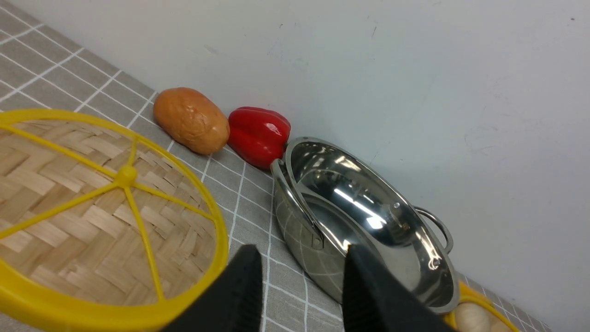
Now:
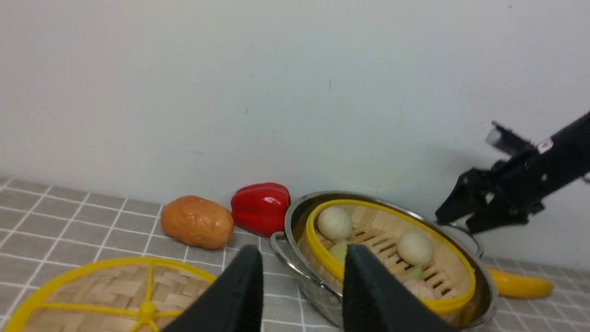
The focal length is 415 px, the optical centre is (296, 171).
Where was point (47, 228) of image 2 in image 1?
[29, 61]
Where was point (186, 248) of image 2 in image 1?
[171, 141]
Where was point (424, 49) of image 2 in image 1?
[478, 35]
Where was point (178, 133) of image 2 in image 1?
[202, 21]
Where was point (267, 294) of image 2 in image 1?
[241, 217]
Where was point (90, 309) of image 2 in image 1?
[62, 152]
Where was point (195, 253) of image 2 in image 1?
[179, 150]
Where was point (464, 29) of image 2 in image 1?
[523, 31]
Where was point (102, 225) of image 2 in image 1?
[89, 83]
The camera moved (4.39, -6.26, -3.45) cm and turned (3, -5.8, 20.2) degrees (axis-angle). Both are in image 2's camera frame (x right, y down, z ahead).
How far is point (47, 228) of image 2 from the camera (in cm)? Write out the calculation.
Same point in image 1: (29, 61)
Lens distortion: small
With the camera's turn undone = (29, 61) rotated by (-3, 5.8, -20.2) degrees = (70, 174)
Parallax in y = 174 - 228 = -54 px
Pixels from centre = 174 - 171 = 3 px
Depth = (focal length * move down - pixels from centre * move ahead) / parallax = (415 * (-6.26) - 3 * (-3.45)) / (-54) = (-2597.9 - (-10.35)) / (-54) = -2587.55 / (-54) = 47.9 cm
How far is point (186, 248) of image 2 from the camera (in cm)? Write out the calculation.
Same point in image 1: (171, 141)
Lens distortion: small
With the camera's turn undone = (171, 141) rotated by (-3, 5.8, -20.2) degrees = (216, 199)
Parallax in y = 199 - 248 = -49 px
Pixels from centre = 199 - 171 = 28 px
Depth = (focal length * move down - pixels from centre * move ahead) / parallax = (415 * (-6.26) - 28 * (-3.45)) / (-49) = (-2597.9 - (-96.6)) / (-49) = -2501.3 / (-49) = 51.0 cm
